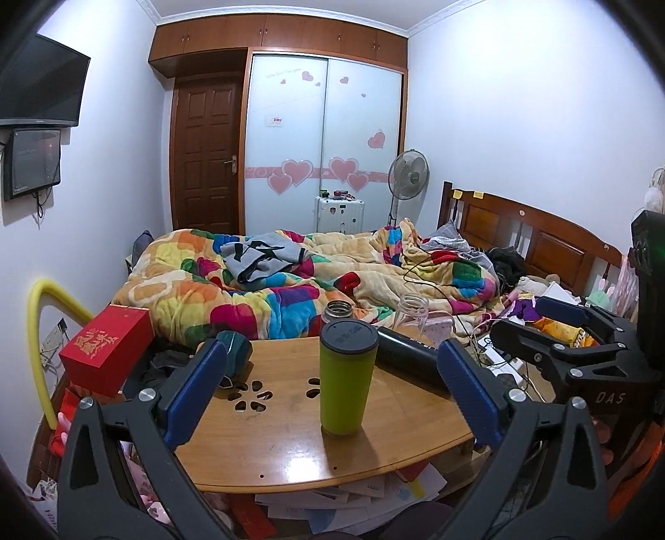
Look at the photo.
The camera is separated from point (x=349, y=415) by 0.9 feet.
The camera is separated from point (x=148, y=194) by 6.6 feet.
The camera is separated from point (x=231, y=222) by 9.2 feet.
